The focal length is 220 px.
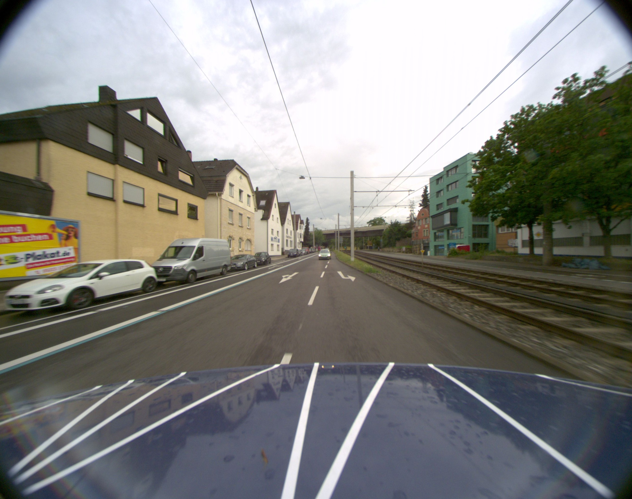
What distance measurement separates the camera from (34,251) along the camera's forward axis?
9845 mm

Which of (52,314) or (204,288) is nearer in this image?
(52,314)

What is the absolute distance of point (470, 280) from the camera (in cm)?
1092

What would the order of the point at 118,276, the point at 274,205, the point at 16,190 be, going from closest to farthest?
the point at 118,276
the point at 16,190
the point at 274,205

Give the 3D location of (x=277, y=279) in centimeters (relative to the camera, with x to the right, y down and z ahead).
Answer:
(-231, 161, 1284)

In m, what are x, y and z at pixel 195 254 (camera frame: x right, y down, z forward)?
(-6.82, 0.17, 12.45)

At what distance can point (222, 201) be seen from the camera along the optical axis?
25430 millimetres

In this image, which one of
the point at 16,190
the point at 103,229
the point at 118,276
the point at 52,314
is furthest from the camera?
the point at 103,229

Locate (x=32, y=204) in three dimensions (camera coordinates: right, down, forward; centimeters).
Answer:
(-1243, -207, 970)

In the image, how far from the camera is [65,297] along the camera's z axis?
21.3 ft

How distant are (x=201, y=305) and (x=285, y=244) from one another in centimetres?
4819

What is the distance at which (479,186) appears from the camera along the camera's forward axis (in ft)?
73.2

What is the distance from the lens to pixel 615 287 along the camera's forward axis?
9058 millimetres

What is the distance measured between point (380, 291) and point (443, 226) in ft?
144

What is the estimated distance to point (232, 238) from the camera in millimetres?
27974

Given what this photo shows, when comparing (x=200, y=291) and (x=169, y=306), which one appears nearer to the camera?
(x=169, y=306)

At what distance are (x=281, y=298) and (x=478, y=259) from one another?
29.4 meters

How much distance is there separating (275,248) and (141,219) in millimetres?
30873

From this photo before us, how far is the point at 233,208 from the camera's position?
27988mm

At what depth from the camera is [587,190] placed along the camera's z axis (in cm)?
1618

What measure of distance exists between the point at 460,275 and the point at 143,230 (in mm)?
20114

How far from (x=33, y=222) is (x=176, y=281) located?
249 inches

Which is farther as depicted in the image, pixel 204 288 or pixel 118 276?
pixel 204 288
